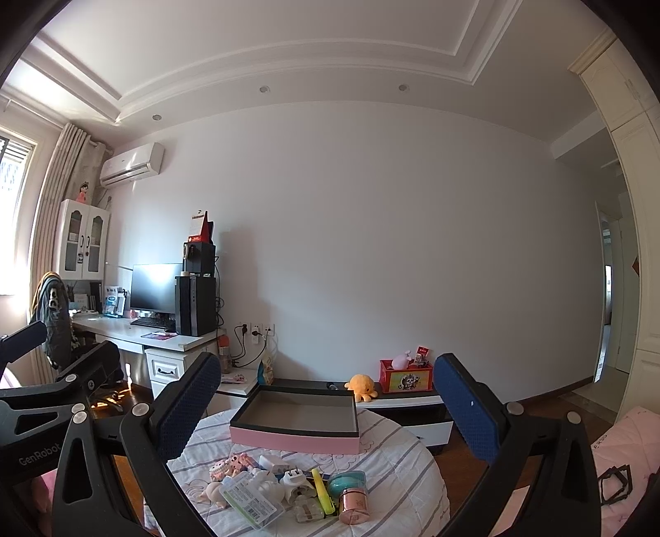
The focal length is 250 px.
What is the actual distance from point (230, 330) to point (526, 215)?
262.8cm

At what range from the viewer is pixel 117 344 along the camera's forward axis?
1188mm

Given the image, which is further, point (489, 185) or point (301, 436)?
point (489, 185)

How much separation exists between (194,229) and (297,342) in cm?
104.1

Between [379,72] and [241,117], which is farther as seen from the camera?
[241,117]

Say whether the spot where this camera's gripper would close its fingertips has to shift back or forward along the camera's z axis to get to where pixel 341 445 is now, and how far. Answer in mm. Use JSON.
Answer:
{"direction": "forward", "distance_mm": 323}

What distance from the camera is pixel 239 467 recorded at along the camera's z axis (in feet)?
1.131

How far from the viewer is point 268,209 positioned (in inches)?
69.02

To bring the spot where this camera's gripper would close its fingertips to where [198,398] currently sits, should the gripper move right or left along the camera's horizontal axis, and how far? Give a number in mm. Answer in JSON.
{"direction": "left", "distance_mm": 53}

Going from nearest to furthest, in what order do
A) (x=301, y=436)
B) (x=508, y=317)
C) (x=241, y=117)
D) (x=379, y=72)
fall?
(x=301, y=436)
(x=379, y=72)
(x=508, y=317)
(x=241, y=117)

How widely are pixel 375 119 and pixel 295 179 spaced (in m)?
0.862

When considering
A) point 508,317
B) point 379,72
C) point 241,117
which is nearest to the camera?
point 379,72

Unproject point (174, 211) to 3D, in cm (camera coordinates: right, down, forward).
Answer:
(-125.4, -59.2, 179.1)

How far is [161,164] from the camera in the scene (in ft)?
5.985

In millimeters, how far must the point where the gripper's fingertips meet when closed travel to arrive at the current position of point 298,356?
1645

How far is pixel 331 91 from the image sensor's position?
163.4 cm

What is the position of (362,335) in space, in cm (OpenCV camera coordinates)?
(25.2, 35.3, 168.6)

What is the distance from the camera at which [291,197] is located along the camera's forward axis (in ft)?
5.743

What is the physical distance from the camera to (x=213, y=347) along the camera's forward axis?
151.2 cm

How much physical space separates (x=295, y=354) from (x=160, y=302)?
107.2 cm

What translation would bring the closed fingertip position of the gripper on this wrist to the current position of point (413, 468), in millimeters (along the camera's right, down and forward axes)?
(172, 327, 250)

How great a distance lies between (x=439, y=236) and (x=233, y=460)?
1.795m

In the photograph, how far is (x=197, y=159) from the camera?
5.921ft

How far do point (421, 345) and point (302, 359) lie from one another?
84.1 cm

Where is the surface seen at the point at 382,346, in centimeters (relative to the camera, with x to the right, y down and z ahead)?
(38.8, 43.6, 167.8)

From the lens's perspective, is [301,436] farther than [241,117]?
No

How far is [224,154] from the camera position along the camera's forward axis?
1.794 metres
